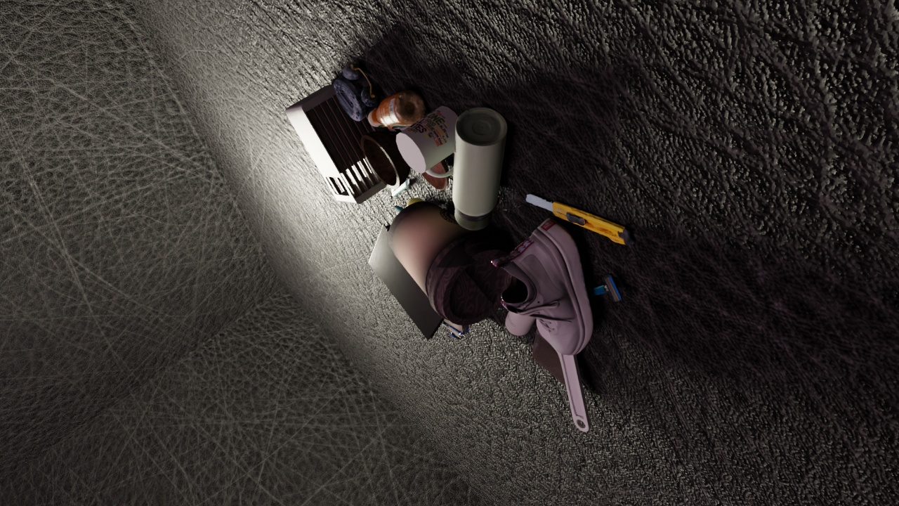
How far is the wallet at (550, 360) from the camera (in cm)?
126.2
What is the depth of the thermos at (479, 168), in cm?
101.9
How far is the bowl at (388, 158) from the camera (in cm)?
127.0
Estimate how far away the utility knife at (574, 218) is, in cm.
93.0
